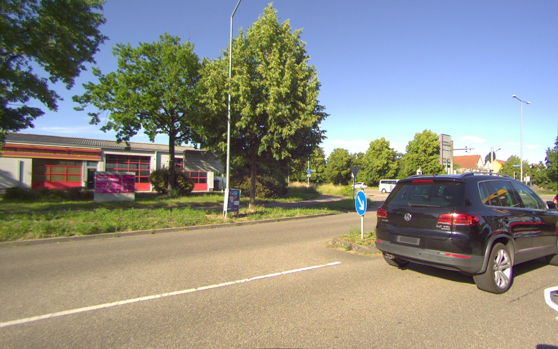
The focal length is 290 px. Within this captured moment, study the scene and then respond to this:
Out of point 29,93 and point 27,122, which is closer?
point 29,93

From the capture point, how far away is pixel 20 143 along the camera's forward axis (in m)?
23.7

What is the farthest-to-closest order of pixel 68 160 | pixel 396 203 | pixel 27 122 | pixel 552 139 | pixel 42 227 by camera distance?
pixel 552 139 > pixel 68 160 > pixel 27 122 > pixel 42 227 > pixel 396 203

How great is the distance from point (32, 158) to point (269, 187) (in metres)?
20.5

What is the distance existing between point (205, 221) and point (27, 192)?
12.4 meters

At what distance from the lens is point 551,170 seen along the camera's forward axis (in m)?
63.3

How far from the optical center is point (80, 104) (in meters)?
17.0

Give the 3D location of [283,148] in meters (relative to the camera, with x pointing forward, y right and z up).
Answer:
(12.98, 0.10, 1.23)

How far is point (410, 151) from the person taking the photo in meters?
62.6

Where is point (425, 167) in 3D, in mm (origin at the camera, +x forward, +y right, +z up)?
(59946, 30143, 1804)

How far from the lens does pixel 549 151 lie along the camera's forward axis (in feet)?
210

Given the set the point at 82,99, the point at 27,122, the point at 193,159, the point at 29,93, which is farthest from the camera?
the point at 193,159

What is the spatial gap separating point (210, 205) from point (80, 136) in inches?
1045

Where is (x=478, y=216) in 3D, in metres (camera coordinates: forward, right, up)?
(3.90, 2.68, -0.53)

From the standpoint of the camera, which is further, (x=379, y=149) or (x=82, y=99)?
(x=379, y=149)

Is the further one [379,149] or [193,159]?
[379,149]

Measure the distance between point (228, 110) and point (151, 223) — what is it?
19.7 ft

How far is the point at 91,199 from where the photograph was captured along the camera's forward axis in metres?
15.7

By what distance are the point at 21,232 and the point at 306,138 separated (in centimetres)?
1051

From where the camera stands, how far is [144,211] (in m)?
11.9

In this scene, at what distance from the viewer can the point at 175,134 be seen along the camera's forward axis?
19361 mm

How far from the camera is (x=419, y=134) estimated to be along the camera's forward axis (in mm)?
61785

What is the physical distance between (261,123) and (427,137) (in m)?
56.8
